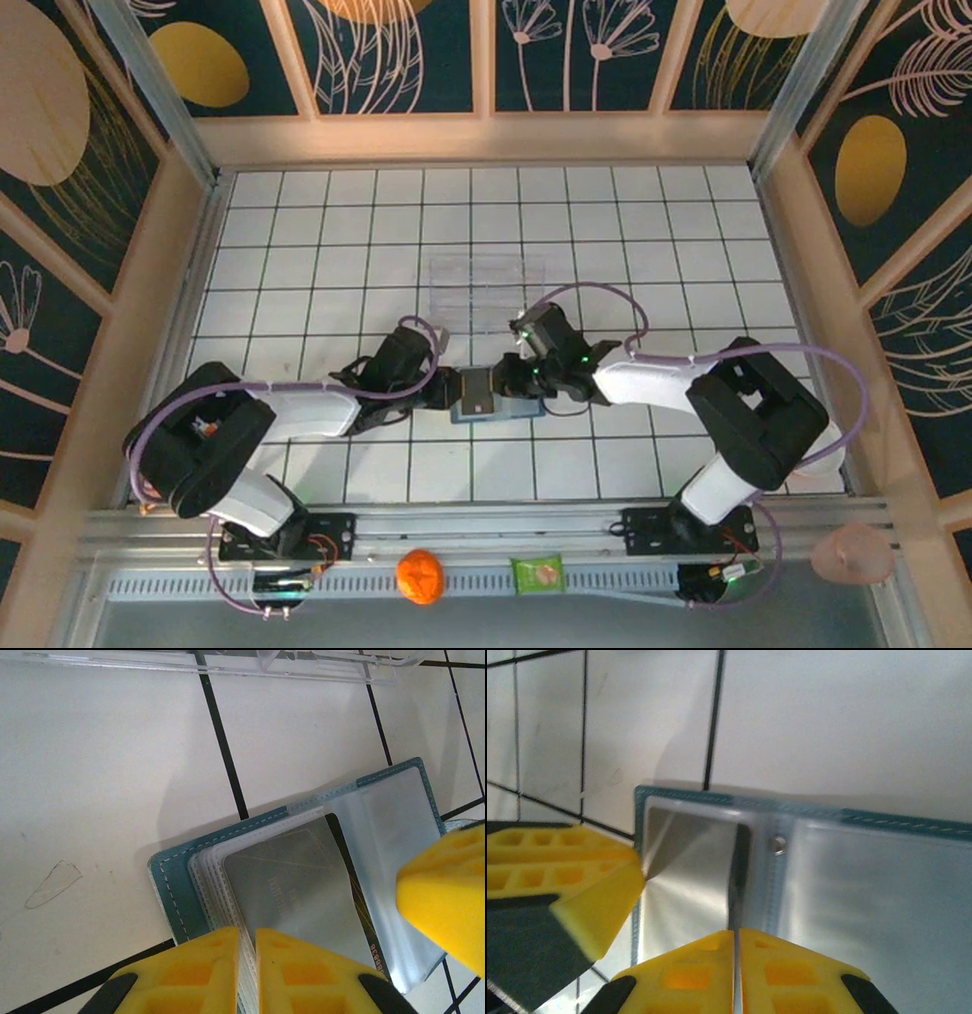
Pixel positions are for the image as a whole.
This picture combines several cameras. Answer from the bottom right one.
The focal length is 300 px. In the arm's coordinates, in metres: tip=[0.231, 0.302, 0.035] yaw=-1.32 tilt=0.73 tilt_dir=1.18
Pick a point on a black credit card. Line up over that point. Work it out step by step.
Black credit card: at (738, 870)
Spot straight below the gripper: (771, 924)
Gap right in the picture ≈ -0.014 m
Gap up in the picture ≈ 0.019 m
Picture right, in the arm's axes = (cos(yaw), sin(yaw)) = (cos(-1.32), sin(-1.32)) = (0.248, -0.969)
Picture up, in the arm's axes = (-sin(yaw), cos(yaw)) = (0.969, 0.248)
Move = gap right × picture right + gap up × picture up = -0.014 × (0.248, -0.969) + 0.019 × (0.969, 0.248) = (0.015, 0.018) m
New position = tip + move = (0.231, 0.302) + (0.015, 0.018) = (0.246, 0.320) m
Distance to move = √(0.015² + 0.018²) = 0.023 m
Lined up before the move (within 0.02 m)? 0.023 ≥ 0.02, so no
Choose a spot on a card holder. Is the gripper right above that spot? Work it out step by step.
Card holder: at (911, 823)
Spot straight below the gripper: (771, 924)
Gap right in the picture ≈ 0.045 m
Gap up in the picture ≈ 0.037 m
Picture right, in the arm's axes = (cos(yaw), sin(yaw)) = (cos(-1.32), sin(-1.32)) = (0.248, -0.969)
Picture up, in the arm's axes = (-sin(yaw), cos(yaw)) = (0.969, 0.248)
Move = gap right × picture right + gap up × picture up = 0.045 × (0.248, -0.969) + 0.037 × (0.969, 0.248) = (0.047, -0.034) m
New position = tip + move = (0.231, 0.302) + (0.047, -0.034) = (0.278, 0.268) m
Distance to move = √(0.047² + (-0.034)²) = 0.058 m
Lined up (within 0.02 m)? 0.058 ≥ 0.02, so no
